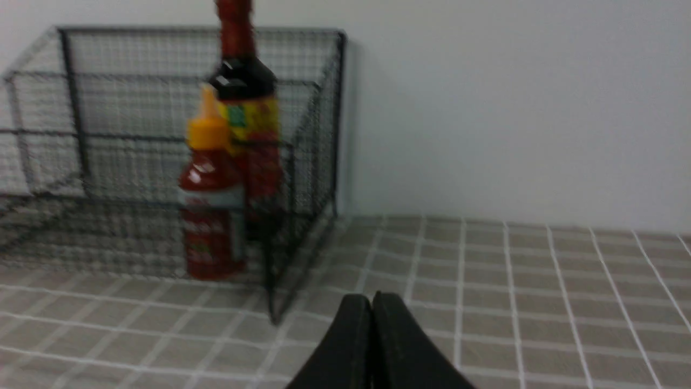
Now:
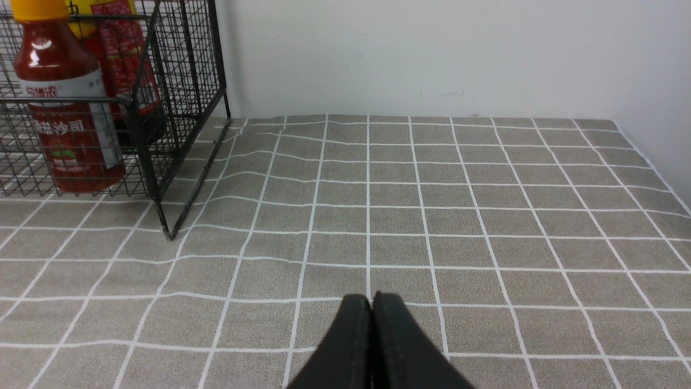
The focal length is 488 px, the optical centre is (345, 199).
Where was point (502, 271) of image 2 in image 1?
[594, 386]
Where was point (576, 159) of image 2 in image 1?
[681, 276]
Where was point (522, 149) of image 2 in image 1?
[622, 262]
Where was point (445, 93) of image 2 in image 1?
[541, 201]
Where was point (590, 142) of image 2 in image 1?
out of view
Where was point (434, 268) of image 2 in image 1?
[524, 378]
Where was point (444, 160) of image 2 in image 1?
[540, 269]
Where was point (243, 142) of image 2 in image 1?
[345, 237]
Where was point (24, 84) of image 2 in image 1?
[182, 193]
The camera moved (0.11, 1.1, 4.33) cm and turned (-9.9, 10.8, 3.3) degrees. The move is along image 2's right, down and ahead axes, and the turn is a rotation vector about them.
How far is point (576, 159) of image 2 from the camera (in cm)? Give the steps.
Same point in image 1: (681, 276)
Lens distortion: small
Without the rotation = (681, 276) rotated by (9.9, -10.8, -3.3) degrees = (559, 173)
Parallax in x = 559 - 576 = -17 px
Pixels from centre = 559 - 345 = 214 px
Depth = (focal length × move right - pixels from centre × move ahead) / parallax = (488 × 0.11 - 214 × 4.33) / (-17) = (53.68 - 926.62) / (-17) = -872.94 / (-17) = 51.3 cm
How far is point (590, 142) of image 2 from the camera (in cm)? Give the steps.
Same point in image 1: out of view, so can't triangulate
Depth ≈ 54.8 cm
